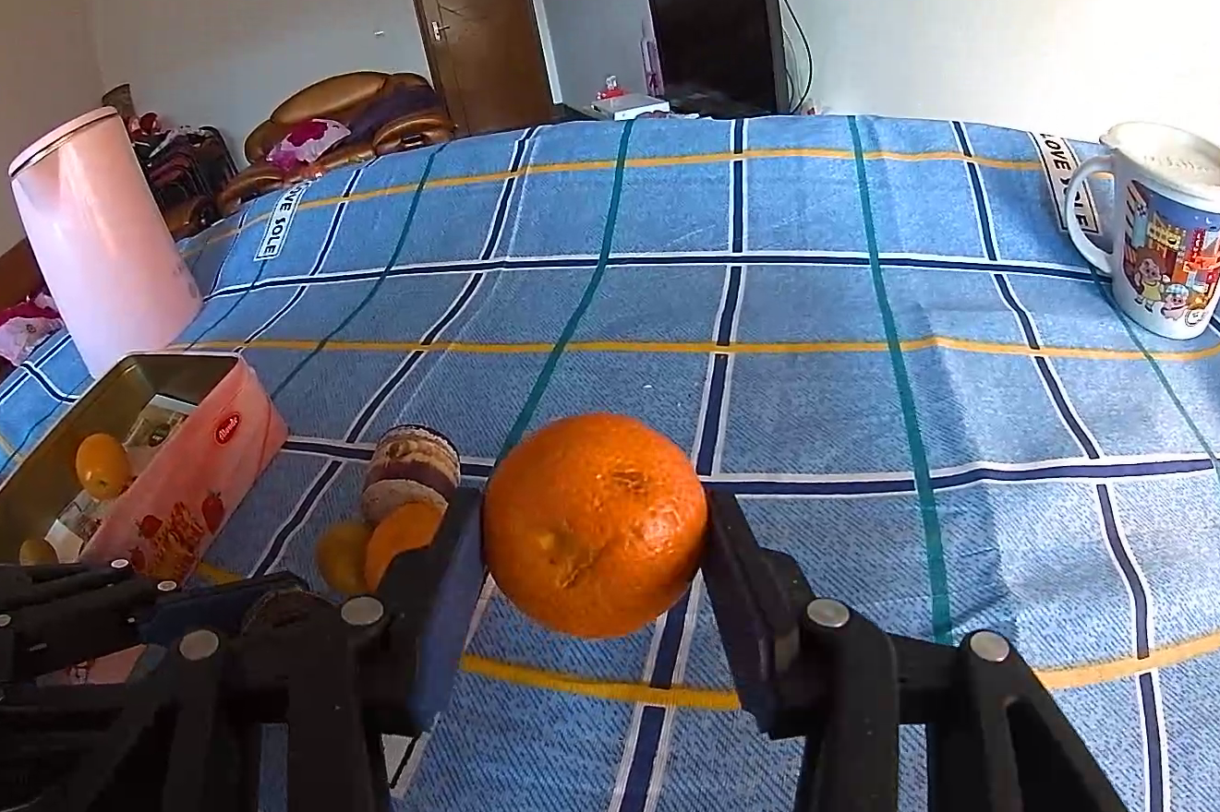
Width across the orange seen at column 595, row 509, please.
approximately 1.7 inches

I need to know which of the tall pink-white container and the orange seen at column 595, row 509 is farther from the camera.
the tall pink-white container

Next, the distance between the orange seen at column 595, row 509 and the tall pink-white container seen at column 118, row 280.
approximately 18.4 inches

